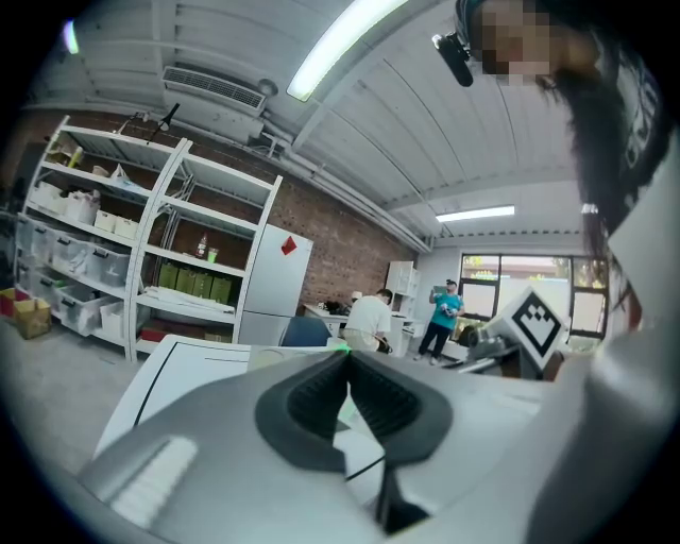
From this vantage point, how far off is pixel <293, 216>?
A. 2.18 m
B. 4.57 m
A
In three-dimensional space, how far apart are pixel <445, 162> and pixel <434, 174>?
A. 0.21 m
B. 0.14 m
C. 0.10 m
D. 0.29 m
D
Distance from camera to pixel <427, 361>: does it exceed 2 m?
A. Yes
B. No
A
